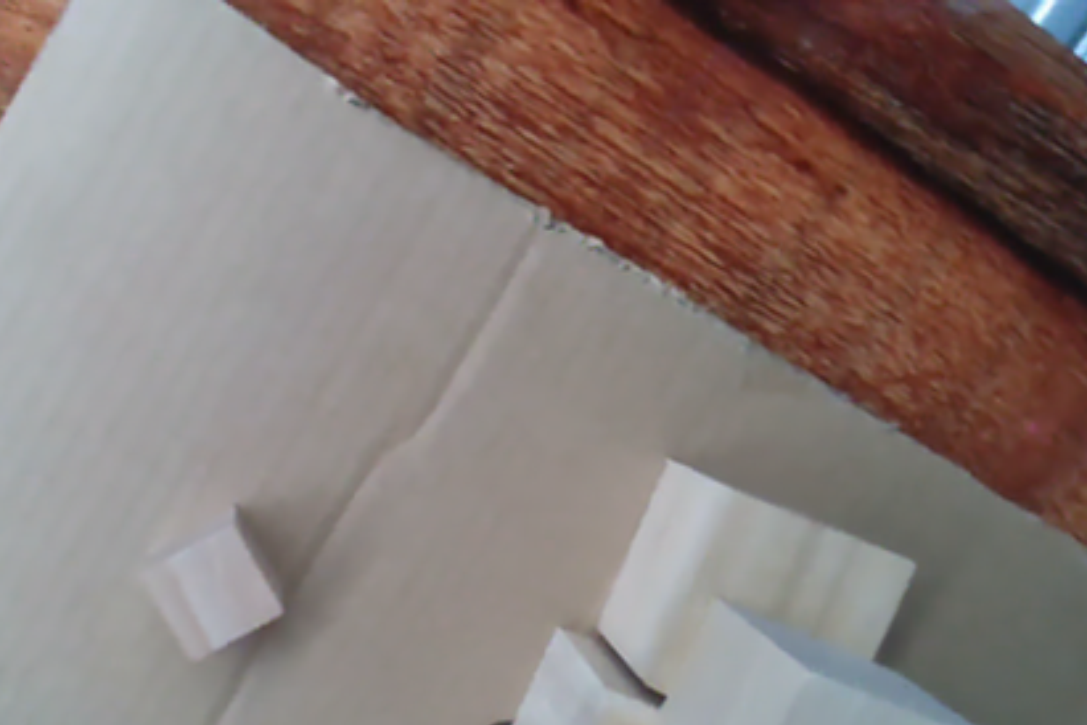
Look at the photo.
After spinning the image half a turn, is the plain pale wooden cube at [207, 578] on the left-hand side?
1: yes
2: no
2

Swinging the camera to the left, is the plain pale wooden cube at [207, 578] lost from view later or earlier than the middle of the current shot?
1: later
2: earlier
1

